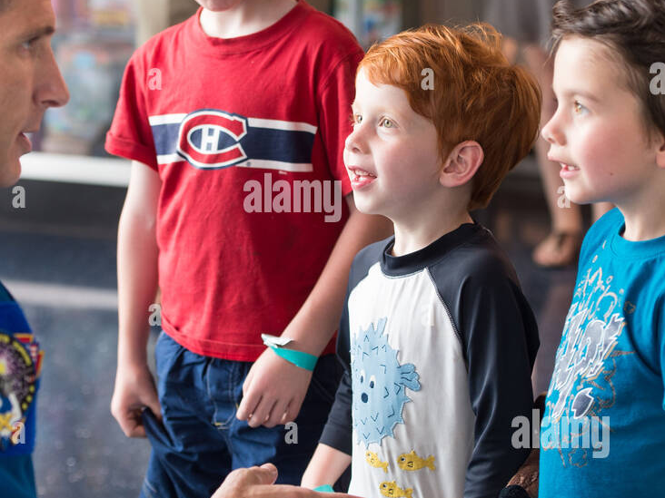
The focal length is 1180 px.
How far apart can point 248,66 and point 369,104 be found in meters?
0.29

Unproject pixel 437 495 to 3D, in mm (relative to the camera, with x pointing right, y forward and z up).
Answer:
(121, 1368, -286)

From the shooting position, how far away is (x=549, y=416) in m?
1.29

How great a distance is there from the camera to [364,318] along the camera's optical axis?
142cm

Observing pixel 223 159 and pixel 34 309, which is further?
pixel 34 309

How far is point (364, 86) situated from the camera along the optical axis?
4.68 ft

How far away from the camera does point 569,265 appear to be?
3900 mm

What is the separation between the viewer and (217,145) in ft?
5.41

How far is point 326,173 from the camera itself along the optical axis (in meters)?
1.63

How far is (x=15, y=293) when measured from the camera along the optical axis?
12.2 feet

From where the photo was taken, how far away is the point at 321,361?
1692mm

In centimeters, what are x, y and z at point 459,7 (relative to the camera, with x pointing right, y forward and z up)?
(50, 466, 95)

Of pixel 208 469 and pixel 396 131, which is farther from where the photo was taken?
pixel 208 469

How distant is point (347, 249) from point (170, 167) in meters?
0.30

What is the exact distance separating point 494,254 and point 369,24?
11.3 feet

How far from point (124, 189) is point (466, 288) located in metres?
3.42

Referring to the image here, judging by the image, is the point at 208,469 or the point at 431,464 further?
the point at 208,469

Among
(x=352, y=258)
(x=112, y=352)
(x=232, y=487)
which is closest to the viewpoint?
(x=232, y=487)

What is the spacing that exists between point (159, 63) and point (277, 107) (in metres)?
0.23

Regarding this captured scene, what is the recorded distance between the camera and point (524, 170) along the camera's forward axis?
187 inches

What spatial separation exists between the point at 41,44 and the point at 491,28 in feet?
1.87

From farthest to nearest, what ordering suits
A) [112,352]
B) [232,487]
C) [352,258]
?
[112,352], [352,258], [232,487]

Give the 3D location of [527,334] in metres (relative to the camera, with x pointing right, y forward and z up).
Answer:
(0.22, 1.36, -0.10)
